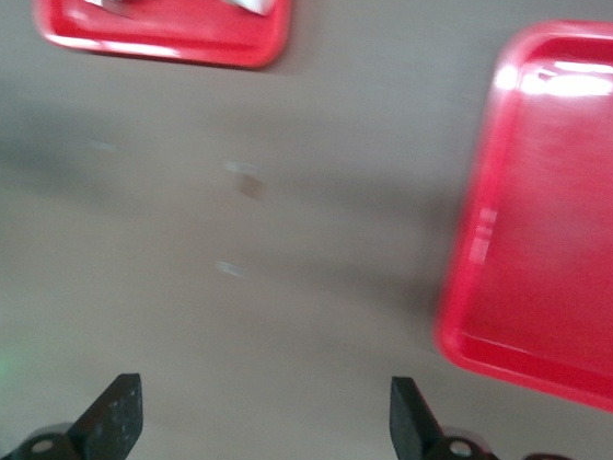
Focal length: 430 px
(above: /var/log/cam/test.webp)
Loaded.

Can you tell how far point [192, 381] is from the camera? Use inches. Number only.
24

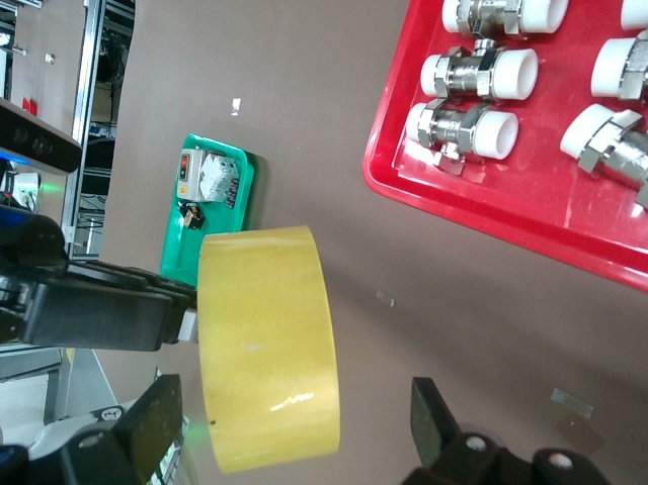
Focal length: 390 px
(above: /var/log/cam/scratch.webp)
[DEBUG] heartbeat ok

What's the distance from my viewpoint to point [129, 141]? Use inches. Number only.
45

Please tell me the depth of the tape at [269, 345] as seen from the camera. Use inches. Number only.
7

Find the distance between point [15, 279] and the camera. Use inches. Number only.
8

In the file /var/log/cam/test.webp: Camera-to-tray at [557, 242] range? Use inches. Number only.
16

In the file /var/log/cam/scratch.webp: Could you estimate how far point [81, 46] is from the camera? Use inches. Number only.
64

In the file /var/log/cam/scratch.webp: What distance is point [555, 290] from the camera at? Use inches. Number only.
14

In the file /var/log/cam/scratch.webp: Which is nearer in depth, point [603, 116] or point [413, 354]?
point [603, 116]

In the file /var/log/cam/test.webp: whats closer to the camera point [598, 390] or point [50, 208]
point [598, 390]

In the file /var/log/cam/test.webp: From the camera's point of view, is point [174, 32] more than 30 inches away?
No

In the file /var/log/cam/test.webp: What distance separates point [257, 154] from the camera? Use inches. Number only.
20

